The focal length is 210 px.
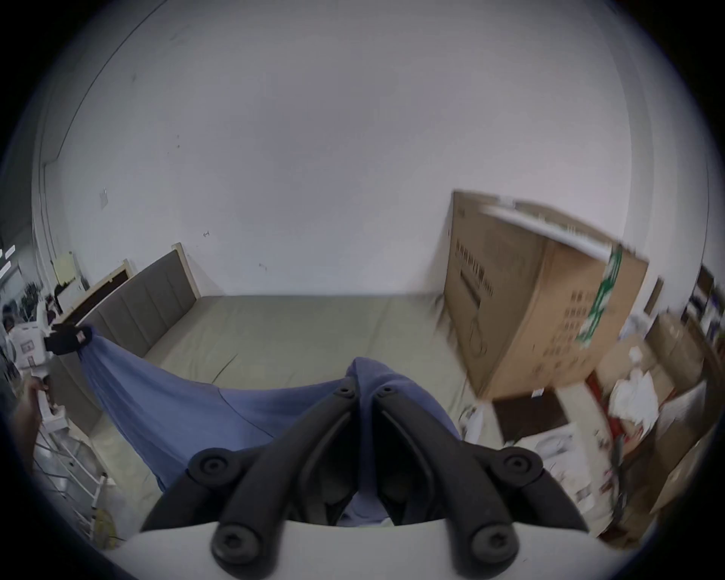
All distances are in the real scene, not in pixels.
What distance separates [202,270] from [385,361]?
119.6cm

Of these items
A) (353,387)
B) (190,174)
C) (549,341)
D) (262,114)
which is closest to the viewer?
(353,387)

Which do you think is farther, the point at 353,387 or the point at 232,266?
the point at 232,266

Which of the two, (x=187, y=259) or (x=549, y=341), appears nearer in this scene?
(x=549, y=341)

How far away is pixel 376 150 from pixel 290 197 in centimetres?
42.0

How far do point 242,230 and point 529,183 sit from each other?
4.642 ft

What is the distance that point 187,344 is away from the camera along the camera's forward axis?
0.768m

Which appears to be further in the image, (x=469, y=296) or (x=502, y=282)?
(x=469, y=296)

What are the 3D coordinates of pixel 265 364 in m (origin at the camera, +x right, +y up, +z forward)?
(-0.349, -0.267, 0.693)

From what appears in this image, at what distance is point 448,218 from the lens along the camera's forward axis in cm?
86.1

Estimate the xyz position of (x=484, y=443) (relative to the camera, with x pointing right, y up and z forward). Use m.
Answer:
(0.322, -0.405, 0.411)

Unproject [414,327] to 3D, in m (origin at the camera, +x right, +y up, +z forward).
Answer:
(0.206, -0.150, 0.833)

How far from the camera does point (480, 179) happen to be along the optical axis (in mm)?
753

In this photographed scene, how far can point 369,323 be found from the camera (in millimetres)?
873

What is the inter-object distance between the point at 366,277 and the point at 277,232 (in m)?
0.487

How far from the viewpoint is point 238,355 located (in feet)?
2.382

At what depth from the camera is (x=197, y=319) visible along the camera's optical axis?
3.082ft

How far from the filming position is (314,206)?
0.879 m

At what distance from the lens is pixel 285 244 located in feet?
3.205

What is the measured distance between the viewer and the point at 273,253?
100.4 cm

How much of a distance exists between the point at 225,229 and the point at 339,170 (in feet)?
2.188

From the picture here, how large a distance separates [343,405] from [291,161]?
96.6 cm

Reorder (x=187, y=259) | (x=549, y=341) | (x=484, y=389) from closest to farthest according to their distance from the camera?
(x=549, y=341), (x=484, y=389), (x=187, y=259)
